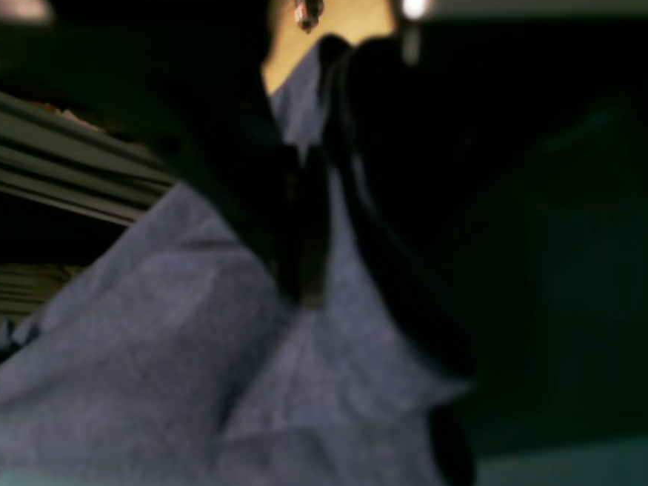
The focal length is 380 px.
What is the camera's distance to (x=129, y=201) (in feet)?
1.345

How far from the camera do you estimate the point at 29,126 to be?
347 mm

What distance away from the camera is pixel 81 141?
0.372m

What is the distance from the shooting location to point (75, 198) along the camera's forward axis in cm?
39.2

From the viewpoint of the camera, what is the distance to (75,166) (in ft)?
1.229

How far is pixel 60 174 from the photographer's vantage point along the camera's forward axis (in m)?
0.373

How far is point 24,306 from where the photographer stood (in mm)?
979

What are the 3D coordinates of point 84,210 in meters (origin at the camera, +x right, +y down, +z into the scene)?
(-0.243, -0.032, 0.406)

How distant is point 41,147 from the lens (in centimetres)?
35.5

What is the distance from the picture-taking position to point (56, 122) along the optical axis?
359 millimetres
